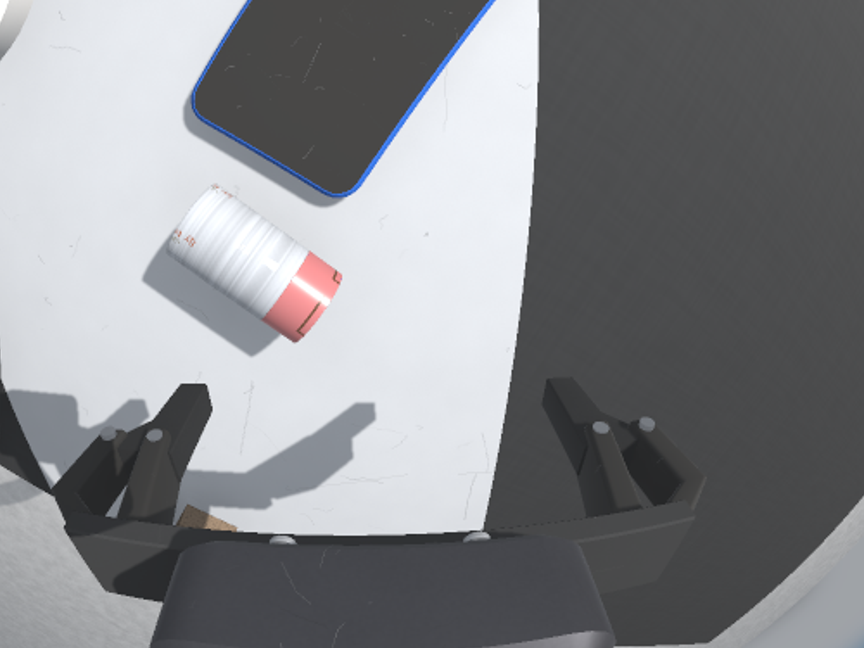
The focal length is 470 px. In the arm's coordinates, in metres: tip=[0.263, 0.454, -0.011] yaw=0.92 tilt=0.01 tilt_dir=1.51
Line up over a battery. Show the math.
Battery: pixel (254, 263)
Going straight down, the gripper lands at: (374, 310)
Gap right in the picture ≈ -0.041 m
Gap up in the picture ≈ 0.033 m
Picture right, in the arm's axes = (cos(yaw), sin(yaw)) = (cos(0.92), sin(0.92)) = (0.606, 0.796)
Picture up, in the arm's axes = (-sin(yaw), cos(yaw)) = (-0.796, 0.606)
Move = gap right × picture right + gap up × picture up = -0.041 × (0.606, 0.796) + 0.033 × (-0.796, 0.606) = (-0.051, -0.013) m
Target = tip + move = (0.263, 0.454) + (-0.051, -0.013) = (0.212, 0.441) m
Length of the move = √((-0.051)² + (-0.013)²) = 0.053 m
Lined up already (within 0.02 m)? 0.053 ≥ 0.02, so no
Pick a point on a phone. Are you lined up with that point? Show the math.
Phone: pixel (358, 31)
Going straight down, the gripper lands at: (374, 310)
Gap right in the picture ≈ -0.004 m
Gap up in the picture ≈ 0.114 m
Picture right, in the arm's axes = (cos(yaw), sin(yaw)) = (cos(0.92), sin(0.92)) = (0.606, 0.796)
Picture up, in the arm's axes = (-sin(yaw), cos(yaw)) = (-0.796, 0.606)
Move = gap right × picture right + gap up × picture up = -0.004 × (0.606, 0.796) + 0.114 × (-0.796, 0.606) = (-0.093, 0.066) m
Target = tip + move = (0.263, 0.454) + (-0.093, 0.066) = (0.170, 0.520) m
Length of the move = √((-0.093)² + 0.066²) = 0.114 m
Lined up (within 0.02 m)? 0.114 ≥ 0.02, so no
